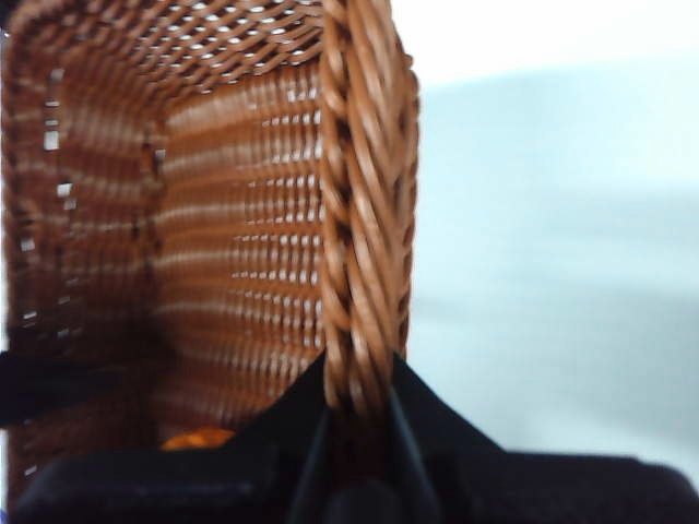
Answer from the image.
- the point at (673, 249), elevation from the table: 0 millimetres.
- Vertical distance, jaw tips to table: 161 millimetres.
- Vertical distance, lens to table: 281 millimetres.
